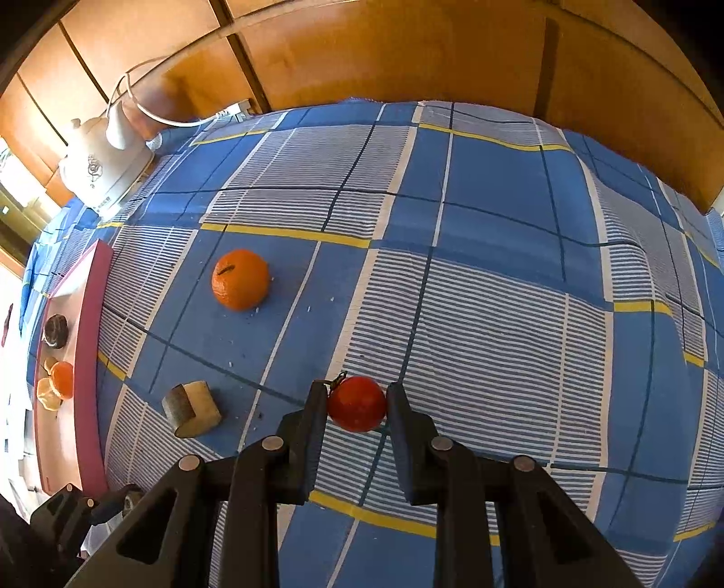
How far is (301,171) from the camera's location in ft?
0.742

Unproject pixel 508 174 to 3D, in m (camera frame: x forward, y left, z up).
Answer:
(0.187, -0.128, 0.119)

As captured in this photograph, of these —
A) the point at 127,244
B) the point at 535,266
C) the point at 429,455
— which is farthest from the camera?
the point at 127,244

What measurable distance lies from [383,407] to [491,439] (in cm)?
6.5

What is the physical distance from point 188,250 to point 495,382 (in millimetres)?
261

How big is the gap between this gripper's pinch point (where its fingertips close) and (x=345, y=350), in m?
0.033

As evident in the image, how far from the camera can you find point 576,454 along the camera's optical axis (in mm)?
105

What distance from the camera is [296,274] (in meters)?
0.183

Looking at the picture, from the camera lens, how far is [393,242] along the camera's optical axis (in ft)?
0.582

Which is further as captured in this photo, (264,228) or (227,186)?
(227,186)

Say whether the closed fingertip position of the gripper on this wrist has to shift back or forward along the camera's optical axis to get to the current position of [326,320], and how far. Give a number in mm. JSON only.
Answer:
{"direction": "forward", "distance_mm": 37}

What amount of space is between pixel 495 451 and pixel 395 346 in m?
0.081

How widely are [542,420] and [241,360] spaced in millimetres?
183

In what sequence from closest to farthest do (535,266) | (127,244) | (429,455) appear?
(429,455), (535,266), (127,244)

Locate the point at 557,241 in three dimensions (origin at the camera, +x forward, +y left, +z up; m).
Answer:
(0.157, -0.144, 0.053)

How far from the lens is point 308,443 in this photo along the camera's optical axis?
3.08 inches

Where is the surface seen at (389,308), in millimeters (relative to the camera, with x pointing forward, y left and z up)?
(161, -19, 4)

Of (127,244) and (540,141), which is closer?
(540,141)

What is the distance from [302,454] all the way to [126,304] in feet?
0.842

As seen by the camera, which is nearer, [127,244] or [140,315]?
[140,315]

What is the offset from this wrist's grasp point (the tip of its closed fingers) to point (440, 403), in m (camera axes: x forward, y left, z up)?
(0.006, -0.042, -0.009)

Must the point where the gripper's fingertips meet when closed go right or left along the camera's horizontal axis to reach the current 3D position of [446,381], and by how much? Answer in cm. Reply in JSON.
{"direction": "right", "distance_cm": 4.7}

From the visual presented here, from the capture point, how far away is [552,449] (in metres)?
0.111

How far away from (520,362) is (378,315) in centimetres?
8.7

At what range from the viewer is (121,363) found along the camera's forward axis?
181 mm

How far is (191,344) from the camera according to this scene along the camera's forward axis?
0.579 ft

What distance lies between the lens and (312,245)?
0.189 meters
